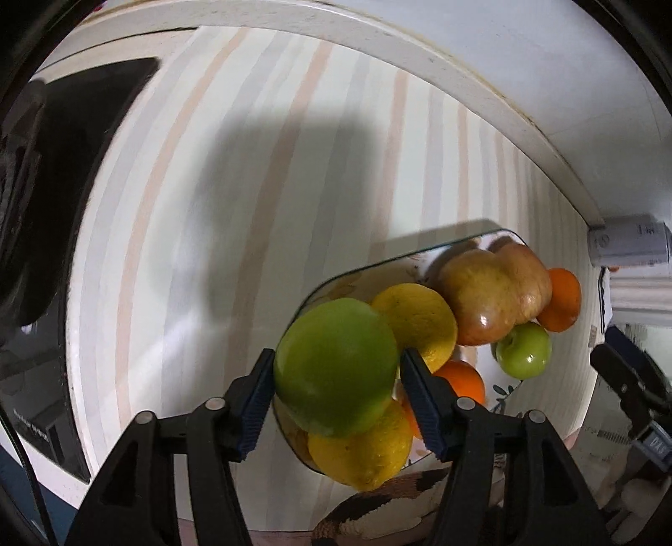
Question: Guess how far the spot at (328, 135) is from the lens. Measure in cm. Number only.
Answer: 17.6

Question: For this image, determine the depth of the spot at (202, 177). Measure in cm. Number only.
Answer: 15.0

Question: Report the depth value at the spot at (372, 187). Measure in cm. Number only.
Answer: 18.7

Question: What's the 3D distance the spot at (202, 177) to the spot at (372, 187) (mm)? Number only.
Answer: 126

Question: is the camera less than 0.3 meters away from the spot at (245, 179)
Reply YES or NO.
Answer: YES.

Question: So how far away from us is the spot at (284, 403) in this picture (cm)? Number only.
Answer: 10.0

